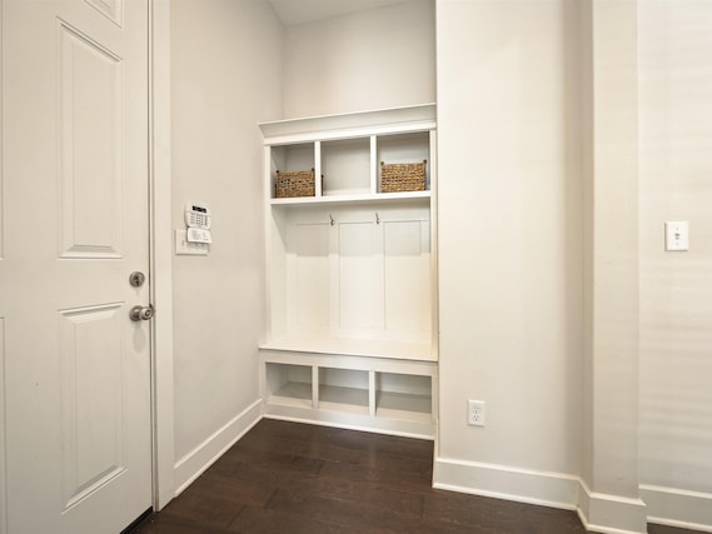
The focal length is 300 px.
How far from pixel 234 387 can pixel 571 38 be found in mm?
2488

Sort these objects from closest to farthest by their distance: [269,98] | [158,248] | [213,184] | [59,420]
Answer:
[59,420] < [158,248] < [213,184] < [269,98]

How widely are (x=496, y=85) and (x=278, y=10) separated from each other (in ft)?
6.27

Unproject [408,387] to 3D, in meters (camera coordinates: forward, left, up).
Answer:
(2.25, -0.39, -0.91)

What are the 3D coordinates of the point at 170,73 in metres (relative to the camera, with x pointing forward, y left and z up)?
(1.35, 0.86, 0.89)

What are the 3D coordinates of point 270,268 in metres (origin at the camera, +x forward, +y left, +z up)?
(2.16, 0.63, -0.01)

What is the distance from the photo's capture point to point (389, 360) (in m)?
1.88

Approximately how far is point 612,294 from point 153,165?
1995 millimetres

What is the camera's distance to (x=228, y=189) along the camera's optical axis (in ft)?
5.76

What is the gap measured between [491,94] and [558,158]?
1.40 ft

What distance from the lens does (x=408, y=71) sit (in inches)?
87.8

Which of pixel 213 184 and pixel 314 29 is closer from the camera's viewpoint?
pixel 213 184

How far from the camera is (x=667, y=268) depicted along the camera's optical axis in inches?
50.2

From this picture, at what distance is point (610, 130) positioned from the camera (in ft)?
4.03

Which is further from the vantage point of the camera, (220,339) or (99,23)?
(220,339)

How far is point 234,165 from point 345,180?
858mm

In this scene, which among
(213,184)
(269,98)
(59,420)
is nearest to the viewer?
(59,420)

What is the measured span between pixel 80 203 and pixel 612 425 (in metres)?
2.21

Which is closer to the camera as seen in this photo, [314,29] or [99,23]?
[99,23]

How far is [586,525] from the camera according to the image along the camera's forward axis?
1.25 meters

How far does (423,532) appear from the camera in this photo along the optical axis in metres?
1.20

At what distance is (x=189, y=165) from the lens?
4.80 ft

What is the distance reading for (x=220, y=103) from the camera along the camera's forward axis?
169cm
